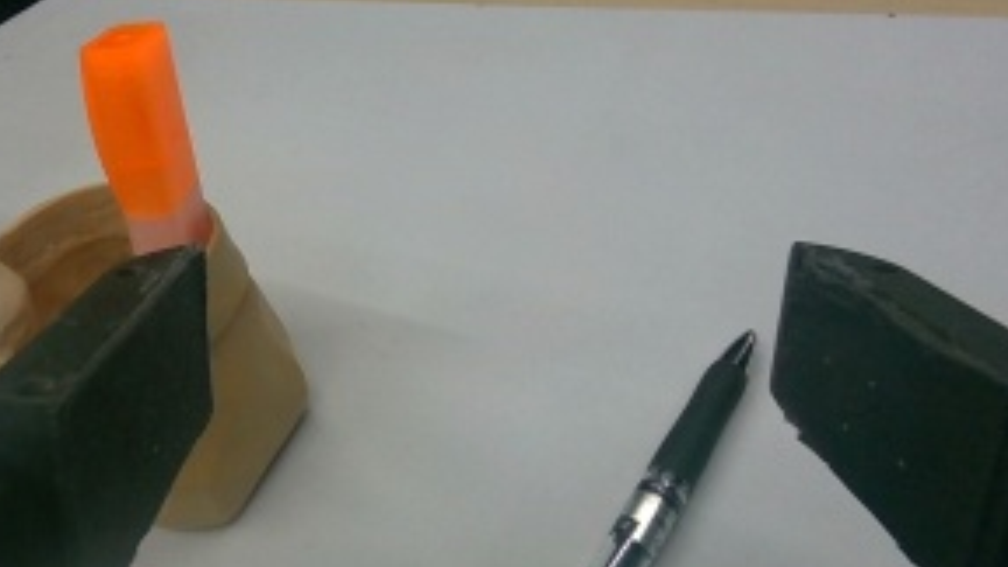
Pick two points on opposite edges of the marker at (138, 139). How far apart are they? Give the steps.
Actual size ≈ 2.0 cm
Endpoints: (97, 148), (186, 129)
Size in pixels = √((186 − 97)² + (148 − 129)²) = 91 px
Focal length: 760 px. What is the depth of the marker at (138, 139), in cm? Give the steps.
Distance = focal length × actual size / size in pixels = 760 × 2.0 / 91 = 16.7 cm
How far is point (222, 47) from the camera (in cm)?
46.4
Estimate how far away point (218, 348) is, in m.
0.189
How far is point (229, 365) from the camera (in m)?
0.194
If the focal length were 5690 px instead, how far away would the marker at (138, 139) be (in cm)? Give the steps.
Distance = focal length × actual size / size in pixels = 5690 × 2.0 / 91 = 125.1 cm
